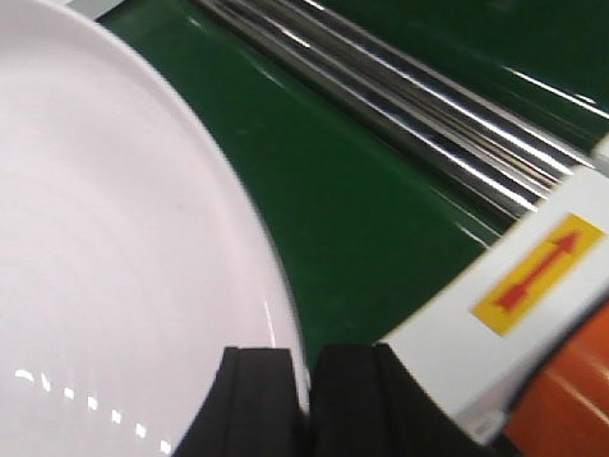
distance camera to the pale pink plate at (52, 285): 6.4 in
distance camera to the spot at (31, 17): 6.3 in
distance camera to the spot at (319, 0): 23.2 in
